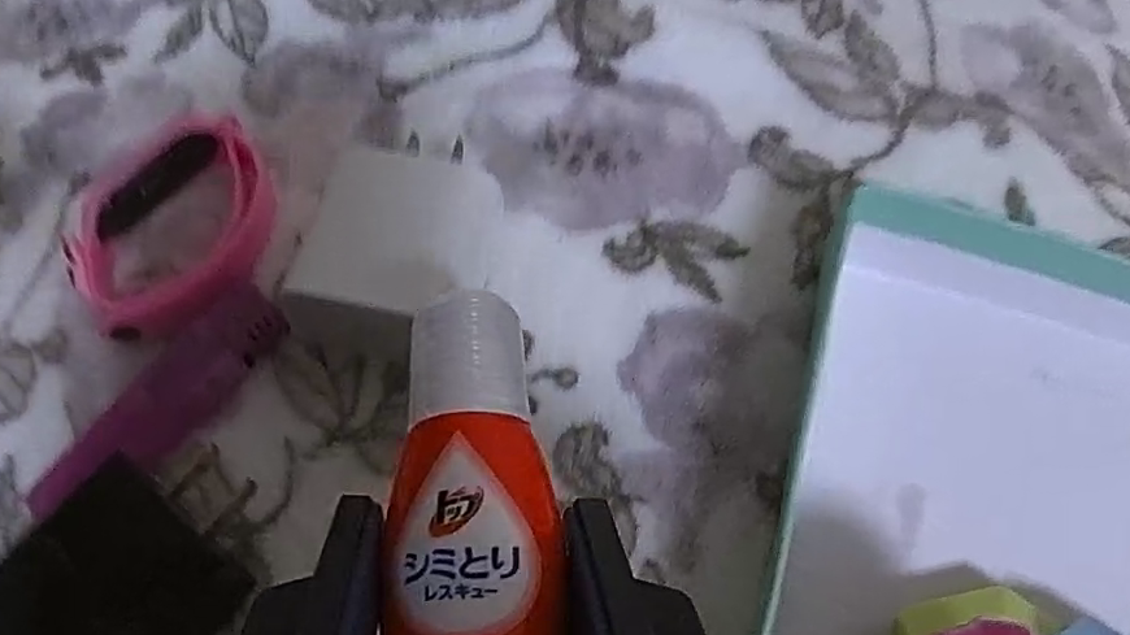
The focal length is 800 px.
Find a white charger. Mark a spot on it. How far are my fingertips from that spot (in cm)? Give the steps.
Where the fingertips would meet: pixel (469, 531), depth ≈ 12.9 cm
White charger: pixel (400, 230), depth ≈ 17.7 cm
Ahead = object depth - fingertip depth = 17.7 - 12.9 = 4.8 cm
Right of the fingertips ≈ -1.5 cm
Down from the fingertips ≈ -5.4 cm
Distance = sqrt(ahead^2 + right^2 + down^2) = sqrt(4.8^2 + (-1.5)^2 + (-5.4)^2) = 7.4 cm
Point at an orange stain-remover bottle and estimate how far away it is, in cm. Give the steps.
Pixel: (473, 540)
Edge pixels: (386, 529), (561, 529)
Apparent span = 561 - 386 = 175 px
Physical span ≈ 2.5 cm
Distance from the camera = focal length * physical span / apparent span = 800 * 2.5 / 175 = 11.4 cm
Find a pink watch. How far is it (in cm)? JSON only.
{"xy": [199, 142], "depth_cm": 21.3}
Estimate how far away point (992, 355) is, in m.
0.171
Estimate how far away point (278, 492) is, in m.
0.177
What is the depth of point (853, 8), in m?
0.231
